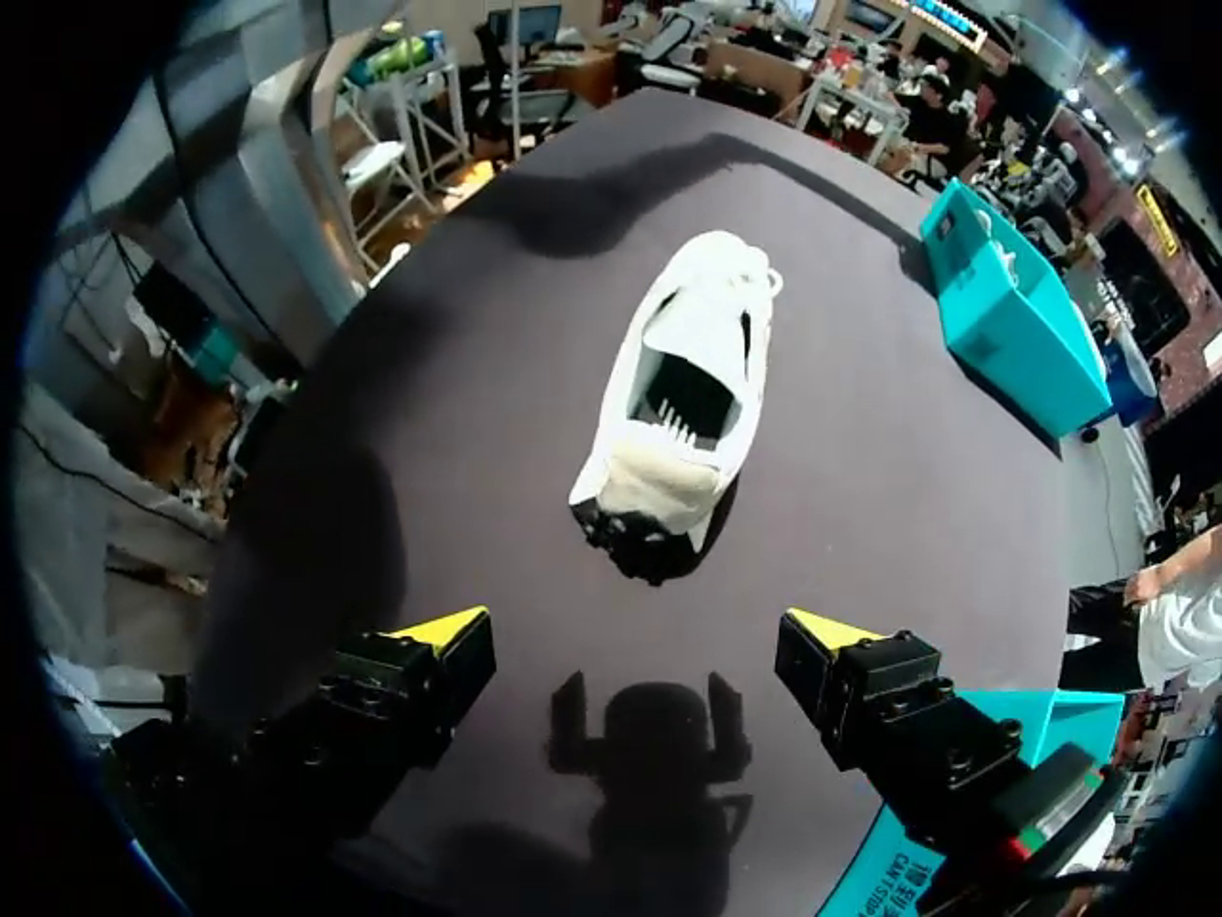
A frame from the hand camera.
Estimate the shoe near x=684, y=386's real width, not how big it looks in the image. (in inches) 3.4 inches
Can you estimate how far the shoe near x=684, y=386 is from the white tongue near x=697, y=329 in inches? 2.1 inches
